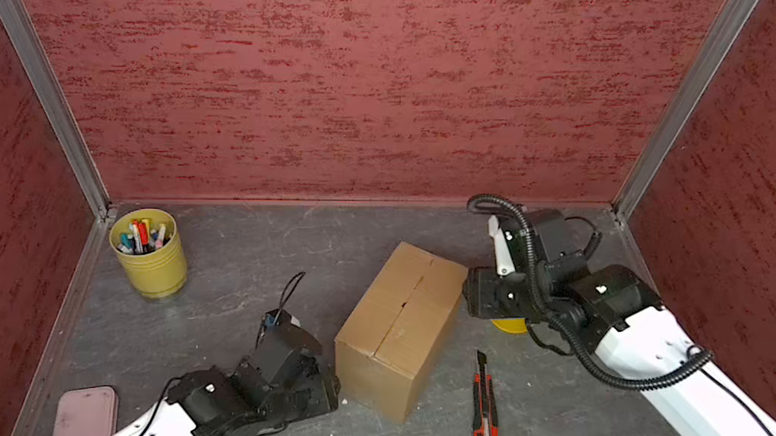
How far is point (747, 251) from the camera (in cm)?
89.9
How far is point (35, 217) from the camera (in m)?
1.02
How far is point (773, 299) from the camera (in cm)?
85.0
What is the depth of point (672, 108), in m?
1.05
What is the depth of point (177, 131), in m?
1.11
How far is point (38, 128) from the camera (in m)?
1.03
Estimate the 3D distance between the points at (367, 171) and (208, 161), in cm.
34.4
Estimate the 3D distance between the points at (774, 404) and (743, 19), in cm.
62.4
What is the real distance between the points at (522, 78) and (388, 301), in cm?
49.6
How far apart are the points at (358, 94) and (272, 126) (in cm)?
18.6
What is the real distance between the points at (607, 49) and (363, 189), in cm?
54.4
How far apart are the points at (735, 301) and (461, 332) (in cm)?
46.2
